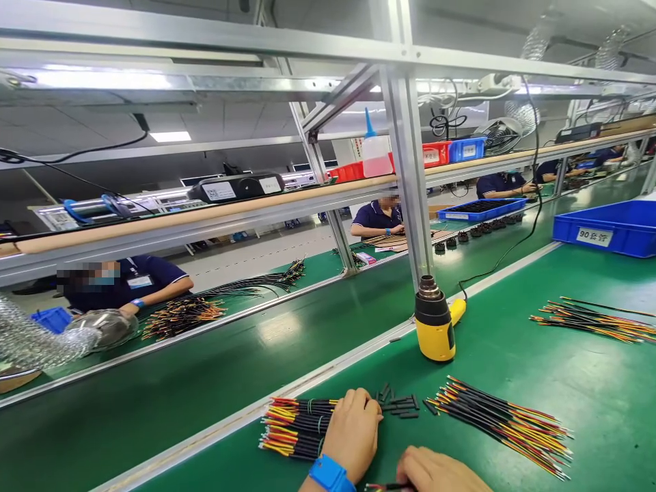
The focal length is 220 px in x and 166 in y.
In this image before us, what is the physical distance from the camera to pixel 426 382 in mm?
411

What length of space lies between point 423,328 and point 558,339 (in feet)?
1.035

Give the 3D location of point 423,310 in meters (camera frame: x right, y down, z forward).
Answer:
(0.185, 0.165, 0.403)

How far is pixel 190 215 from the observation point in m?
0.322

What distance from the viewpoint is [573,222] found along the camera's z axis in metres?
0.807

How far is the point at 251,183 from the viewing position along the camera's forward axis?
1.162ft

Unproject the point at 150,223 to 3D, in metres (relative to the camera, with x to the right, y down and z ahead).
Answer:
(-0.228, -0.038, 0.306)

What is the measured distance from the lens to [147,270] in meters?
1.242

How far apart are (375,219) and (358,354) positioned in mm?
1093

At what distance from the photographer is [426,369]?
17.28 inches

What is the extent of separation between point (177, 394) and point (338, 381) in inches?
26.62

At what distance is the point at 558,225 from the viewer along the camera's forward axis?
0.854 meters

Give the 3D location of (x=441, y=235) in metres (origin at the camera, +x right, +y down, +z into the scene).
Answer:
(0.684, -0.085, 1.243)

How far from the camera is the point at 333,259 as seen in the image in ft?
4.504

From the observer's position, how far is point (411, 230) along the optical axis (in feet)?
1.542

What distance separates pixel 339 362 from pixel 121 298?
57.75 inches

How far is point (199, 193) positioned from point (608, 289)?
3.473 feet
